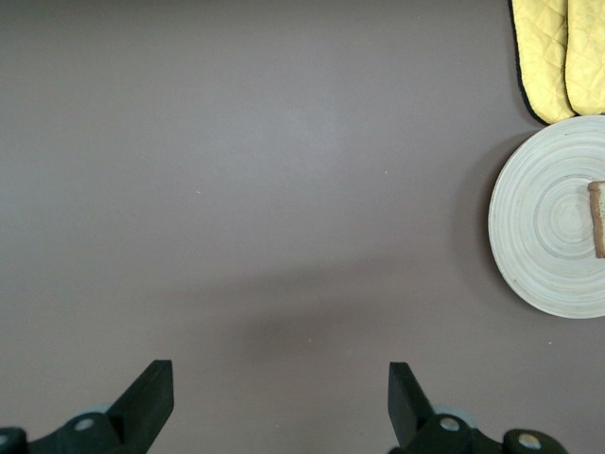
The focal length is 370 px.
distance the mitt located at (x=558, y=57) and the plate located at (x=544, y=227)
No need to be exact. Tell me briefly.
approx 25 centimeters
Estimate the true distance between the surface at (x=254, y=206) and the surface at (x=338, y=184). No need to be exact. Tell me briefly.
Approximately 13 centimeters.
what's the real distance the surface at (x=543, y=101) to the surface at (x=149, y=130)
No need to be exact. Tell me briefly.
Best guess: 58 centimeters.
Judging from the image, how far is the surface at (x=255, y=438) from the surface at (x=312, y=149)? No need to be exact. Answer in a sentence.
That's roughly 46 centimeters.
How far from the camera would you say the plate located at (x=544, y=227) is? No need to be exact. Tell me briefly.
About 56 centimeters from the camera.
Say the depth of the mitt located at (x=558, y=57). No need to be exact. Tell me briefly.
53 centimeters from the camera.
